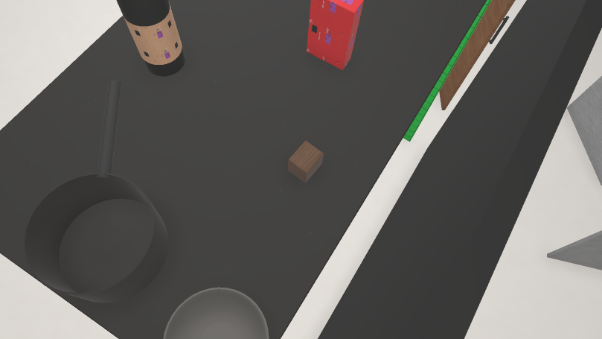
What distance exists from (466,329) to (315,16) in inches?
30.37

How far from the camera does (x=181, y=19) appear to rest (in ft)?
3.437

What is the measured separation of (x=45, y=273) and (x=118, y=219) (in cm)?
15.2

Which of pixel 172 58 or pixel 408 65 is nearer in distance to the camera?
pixel 172 58

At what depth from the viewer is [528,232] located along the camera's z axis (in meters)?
1.787

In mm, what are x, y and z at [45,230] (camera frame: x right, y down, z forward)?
(-432, 103, 774)

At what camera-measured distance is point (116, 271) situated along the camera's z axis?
0.809m

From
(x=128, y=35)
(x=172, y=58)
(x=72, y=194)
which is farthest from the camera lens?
(x=128, y=35)

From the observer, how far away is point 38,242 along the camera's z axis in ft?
2.469

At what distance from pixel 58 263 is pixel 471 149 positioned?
71.5 cm

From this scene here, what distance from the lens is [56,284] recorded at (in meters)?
0.736

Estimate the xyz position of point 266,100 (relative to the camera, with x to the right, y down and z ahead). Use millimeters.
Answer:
(-73, -148, 971)

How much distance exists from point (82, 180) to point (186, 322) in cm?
29.7

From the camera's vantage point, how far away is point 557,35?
0.407 meters

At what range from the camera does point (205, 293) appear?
756 mm

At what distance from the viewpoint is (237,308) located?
779 millimetres
